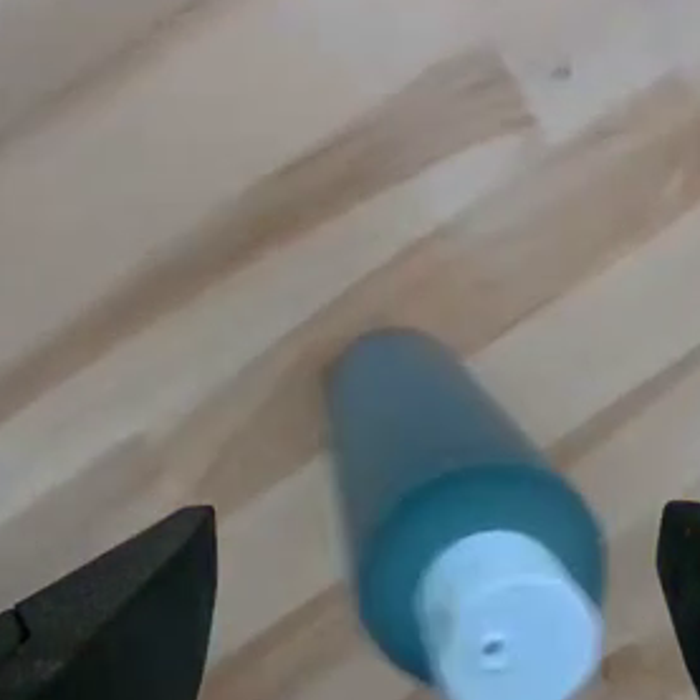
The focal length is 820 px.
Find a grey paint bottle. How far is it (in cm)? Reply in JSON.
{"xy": [473, 534], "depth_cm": 14.7}
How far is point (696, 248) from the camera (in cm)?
28.5
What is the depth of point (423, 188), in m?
0.271
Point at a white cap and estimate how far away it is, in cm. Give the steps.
Position in the image: (506, 612)
Endpoints: (436, 681), (567, 574)
Apparent size = sqrt((567 - 436)**2 + (681 - 574)**2) = 169 px
True size ~ 2.9 cm
Distance from the camera = focal length * true size / apparent size = 820 * 2.9 / 169 = 14.1 cm
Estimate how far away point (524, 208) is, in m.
0.276
